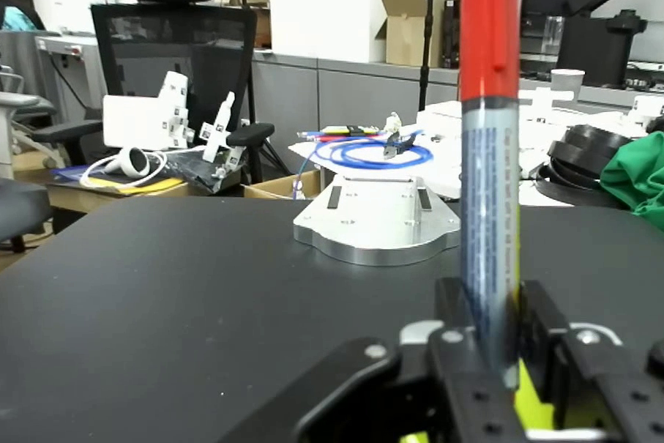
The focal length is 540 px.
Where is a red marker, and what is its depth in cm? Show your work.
Location: (489, 64)
Endpoints: (462, 187), (517, 187)
Apparent size = 517 - 462 = 55 px
Actual size ≈ 1.6 cm
Distance from the camera = focal length * actual size / apparent size = 540 * 1.6 / 55 = 15.7 cm
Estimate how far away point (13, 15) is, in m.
3.21
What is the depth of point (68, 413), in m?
0.32
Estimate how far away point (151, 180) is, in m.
1.55
